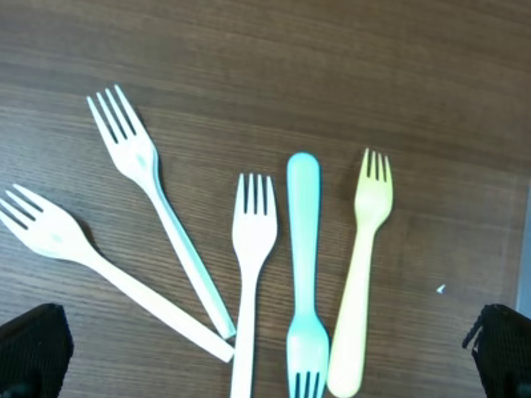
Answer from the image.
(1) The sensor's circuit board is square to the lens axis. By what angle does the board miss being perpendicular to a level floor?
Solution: Approximately 75°.
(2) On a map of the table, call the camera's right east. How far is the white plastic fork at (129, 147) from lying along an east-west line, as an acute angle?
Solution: Approximately 62°.
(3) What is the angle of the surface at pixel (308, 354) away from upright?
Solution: Approximately 88°.
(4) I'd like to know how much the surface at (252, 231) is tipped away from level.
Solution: Approximately 11°.
